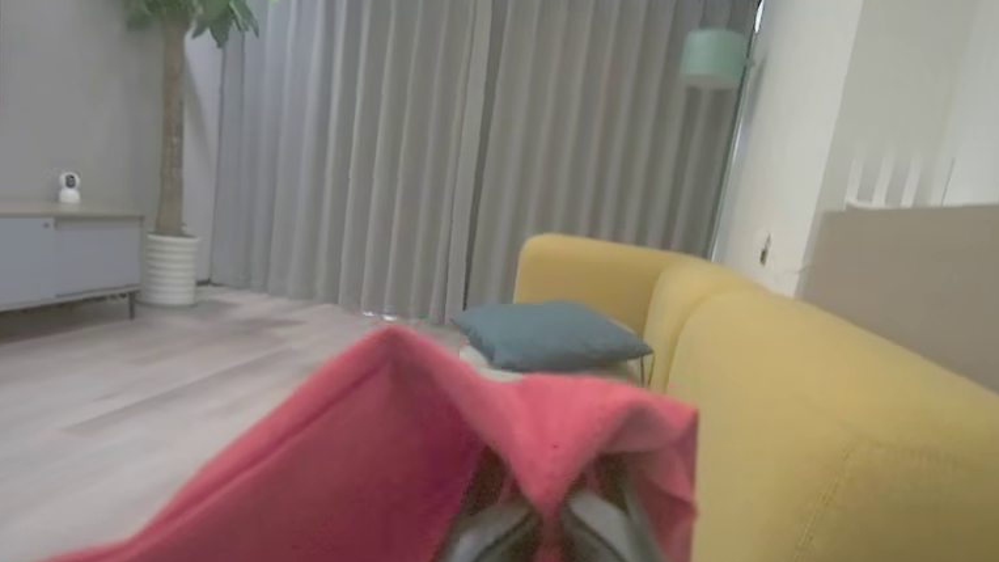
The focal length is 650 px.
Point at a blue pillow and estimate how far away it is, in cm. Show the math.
Location: (534, 338)
Edge pixels: (468, 336), (636, 336)
Apparent size = 636 - 468 = 168 px
Physical size ~ 48.8 cm
Distance = focal length * physical size / apparent size = 650 * 48.8 / 168 = 188.8 cm
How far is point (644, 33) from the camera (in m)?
3.50
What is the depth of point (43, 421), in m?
1.80
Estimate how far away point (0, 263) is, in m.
2.25
